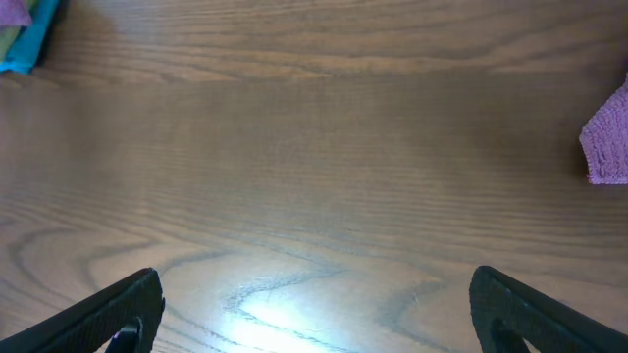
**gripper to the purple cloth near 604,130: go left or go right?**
Right.

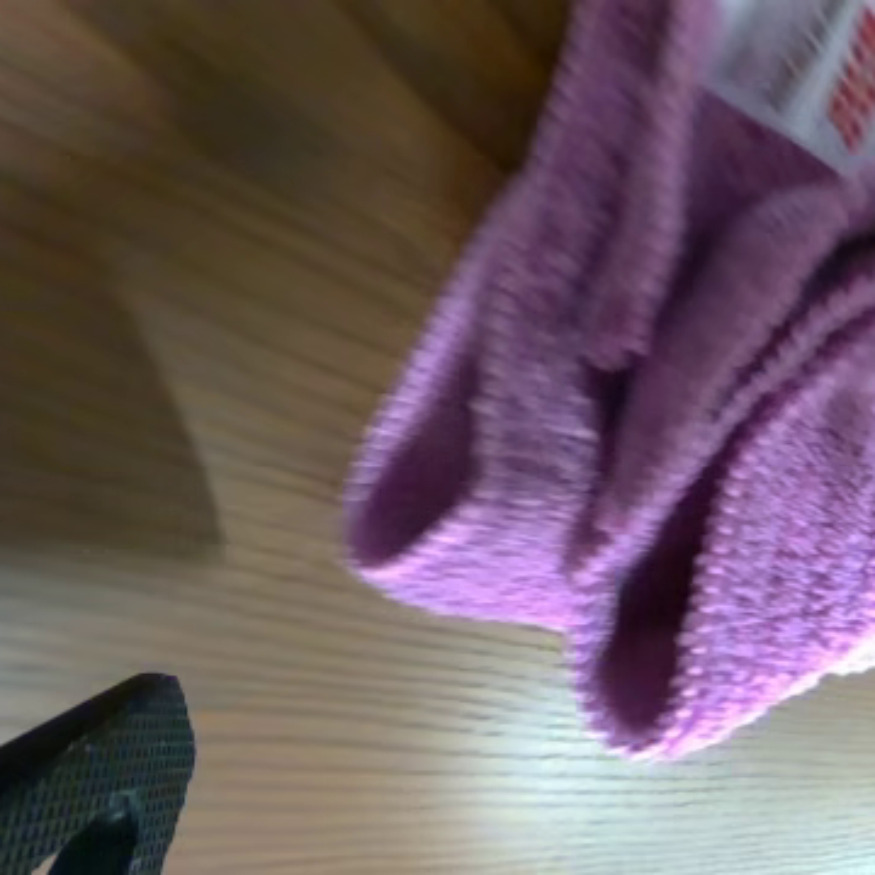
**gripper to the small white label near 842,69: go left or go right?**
Right.

